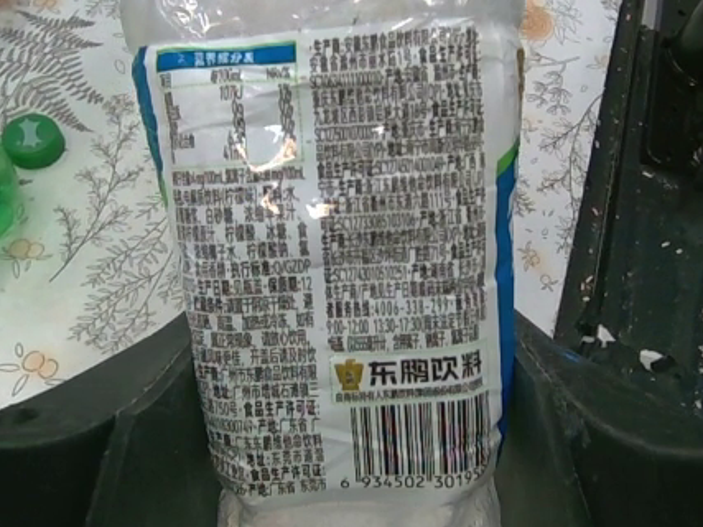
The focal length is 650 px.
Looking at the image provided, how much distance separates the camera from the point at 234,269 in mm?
91

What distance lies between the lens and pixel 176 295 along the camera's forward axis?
32.5 cm

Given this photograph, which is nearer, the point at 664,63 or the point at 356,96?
the point at 356,96

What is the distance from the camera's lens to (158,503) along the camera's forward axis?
0.09 meters

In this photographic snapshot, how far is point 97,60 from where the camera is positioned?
0.39 meters

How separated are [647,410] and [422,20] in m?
0.06

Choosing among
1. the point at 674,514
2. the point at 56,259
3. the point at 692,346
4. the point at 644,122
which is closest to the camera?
the point at 674,514

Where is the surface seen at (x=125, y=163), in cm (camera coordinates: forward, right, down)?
(35.5, -12.4, -5.5)

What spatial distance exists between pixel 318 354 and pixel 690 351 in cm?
31.7

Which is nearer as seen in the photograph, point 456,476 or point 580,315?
point 456,476

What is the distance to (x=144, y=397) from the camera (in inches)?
3.40

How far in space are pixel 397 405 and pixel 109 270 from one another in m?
0.27

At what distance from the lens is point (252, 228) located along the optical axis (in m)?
0.09

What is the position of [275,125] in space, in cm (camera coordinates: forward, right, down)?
(8.7, -1.0, -1.9)

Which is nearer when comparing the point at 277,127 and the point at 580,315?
the point at 277,127

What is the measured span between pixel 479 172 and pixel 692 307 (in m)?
0.32

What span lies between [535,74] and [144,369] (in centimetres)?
38.8

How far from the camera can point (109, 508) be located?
0.07 meters

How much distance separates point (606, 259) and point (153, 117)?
1.080ft

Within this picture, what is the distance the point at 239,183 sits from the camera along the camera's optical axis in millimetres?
89

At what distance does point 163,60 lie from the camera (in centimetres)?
8.9

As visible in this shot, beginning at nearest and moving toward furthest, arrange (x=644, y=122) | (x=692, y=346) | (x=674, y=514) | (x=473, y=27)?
(x=674, y=514) < (x=473, y=27) < (x=692, y=346) < (x=644, y=122)

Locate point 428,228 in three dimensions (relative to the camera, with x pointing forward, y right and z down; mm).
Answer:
(89, 11, -5)
